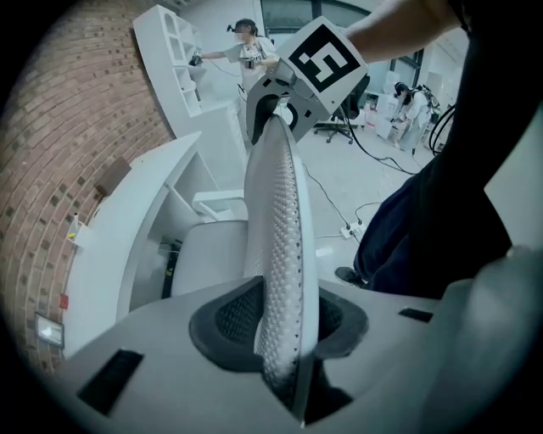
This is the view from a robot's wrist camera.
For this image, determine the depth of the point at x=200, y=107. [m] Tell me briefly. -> 1.05 metres from the camera.
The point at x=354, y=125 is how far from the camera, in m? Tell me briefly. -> 2.03 metres.
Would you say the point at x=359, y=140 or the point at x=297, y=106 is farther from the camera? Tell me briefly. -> The point at x=359, y=140 lies farther out.
